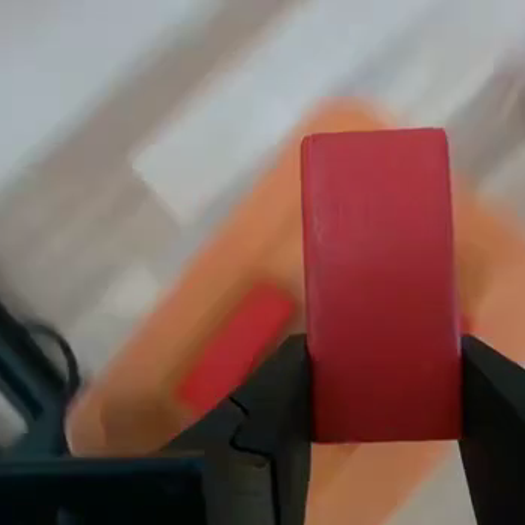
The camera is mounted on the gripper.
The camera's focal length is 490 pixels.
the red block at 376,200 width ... 2.9 cm
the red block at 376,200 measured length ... 6.0 cm
